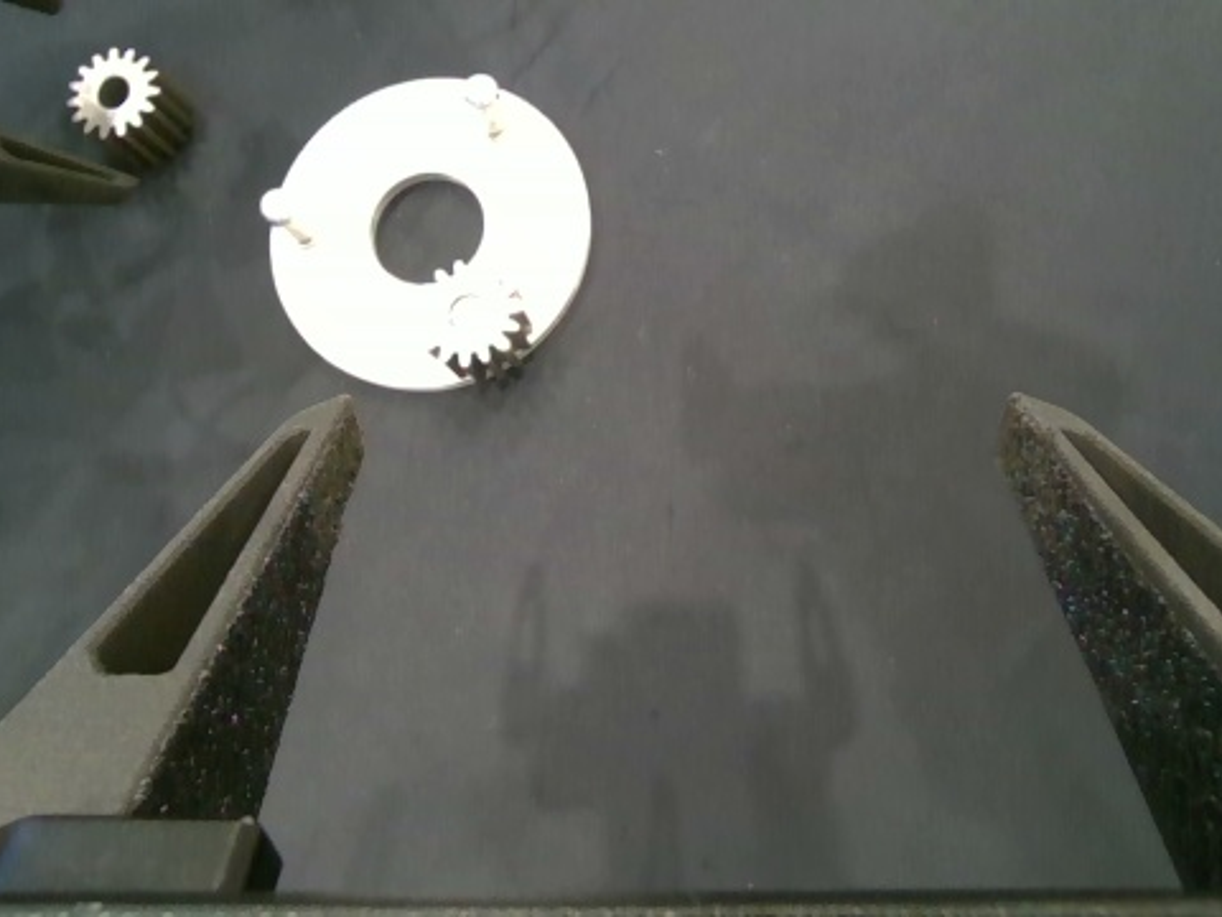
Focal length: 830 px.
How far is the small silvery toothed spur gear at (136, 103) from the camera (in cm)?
36.3
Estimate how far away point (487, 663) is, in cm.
32.5
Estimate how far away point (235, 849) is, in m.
0.06
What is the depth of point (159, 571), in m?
0.09
